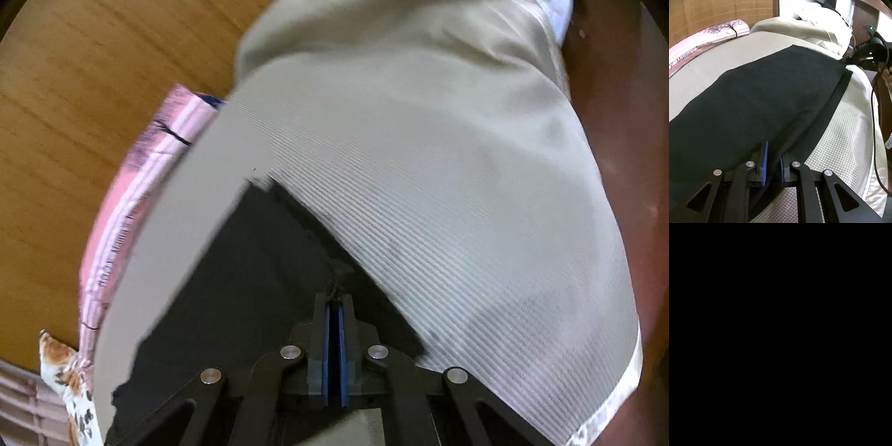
<question>Looking at this photo, would you say the black pants located at (754, 103) is nearer to the camera than the surface at (715, 141)? (yes/no)</question>
<answer>no</answer>
<question>What depth does the camera see the beige quilt located at (805, 29) at? Tell me briefly.</question>
<answer>Depth: 20.1 in.</answer>
<question>Between the surface at (721, 138) and the surface at (733, 174), which is at greater depth? Answer in a sentence.</question>
<answer>The surface at (721, 138) is further.</answer>
<question>What is the true 3D distance from the surface at (724, 48) to the black pants located at (754, 103)? Tell me briefly.</question>
<answer>Roughly 13.2 in.</answer>
<question>Tell me how far it is between the surface at (721, 138) and the beige quilt located at (805, 29). Tell me briefly.</question>
<answer>Estimated: 28.7 in.</answer>
<question>Give an estimate of the distance between the surface at (733, 174) and the surface at (704, 113). Tell me briefly.</question>
<answer>Somewhere around 5.1 in.</answer>
<question>depth of the surface at (704, 113)
Tell me briefly.</question>
<answer>5.7 in or so.</answer>
<question>Which is farther away in this picture, the surface at (724, 48) or the surface at (773, 145)? Tell me briefly.</question>
<answer>Farther: the surface at (724, 48)</answer>
